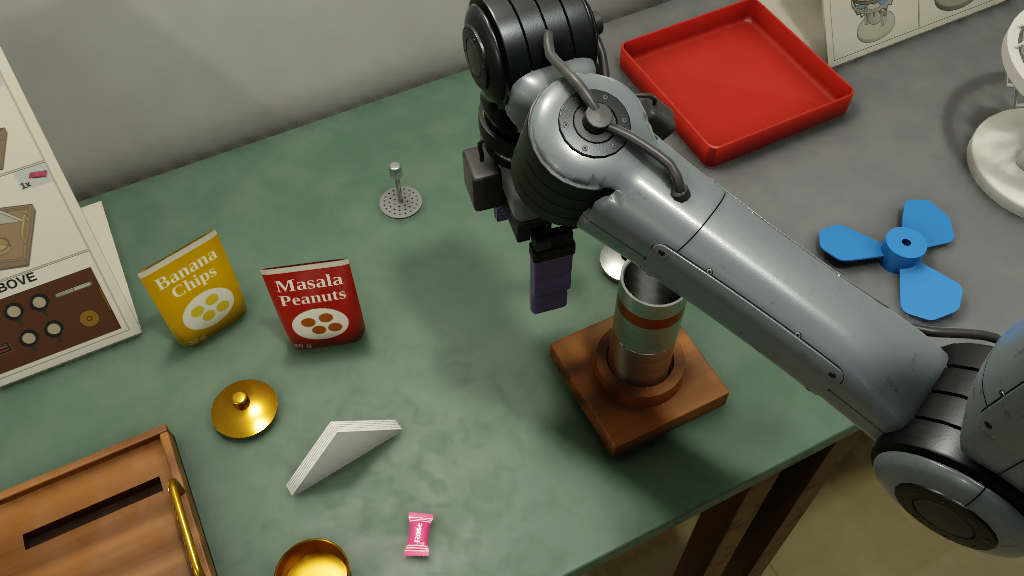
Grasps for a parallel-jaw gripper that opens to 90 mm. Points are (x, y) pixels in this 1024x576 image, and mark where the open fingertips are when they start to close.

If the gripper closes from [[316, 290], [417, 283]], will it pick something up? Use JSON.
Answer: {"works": false, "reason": "finger_hits_object"}

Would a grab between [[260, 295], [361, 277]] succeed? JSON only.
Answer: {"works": true}

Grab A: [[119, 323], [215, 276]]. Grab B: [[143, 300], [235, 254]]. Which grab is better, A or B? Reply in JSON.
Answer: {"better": "B", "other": "slips"}

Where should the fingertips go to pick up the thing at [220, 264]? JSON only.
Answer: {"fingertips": [[145, 299], [231, 250]]}

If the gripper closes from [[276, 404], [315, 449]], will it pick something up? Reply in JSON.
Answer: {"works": false, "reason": "finger_hits_object"}

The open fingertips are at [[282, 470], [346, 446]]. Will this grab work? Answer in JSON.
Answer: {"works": false, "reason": "finger_hits_object"}

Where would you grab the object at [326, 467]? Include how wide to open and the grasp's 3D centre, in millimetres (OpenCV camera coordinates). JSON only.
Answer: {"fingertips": [[324, 489], [353, 402]], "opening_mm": 83, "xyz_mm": [-148, 135, 759]}

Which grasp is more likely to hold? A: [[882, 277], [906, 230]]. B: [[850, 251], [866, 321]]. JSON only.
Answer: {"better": "A", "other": "finger_hits_object"}

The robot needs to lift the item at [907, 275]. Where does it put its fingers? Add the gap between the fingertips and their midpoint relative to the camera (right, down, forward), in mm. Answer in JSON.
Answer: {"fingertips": [[883, 230], [893, 297]], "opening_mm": 87, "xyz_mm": [383, -25, 899]}

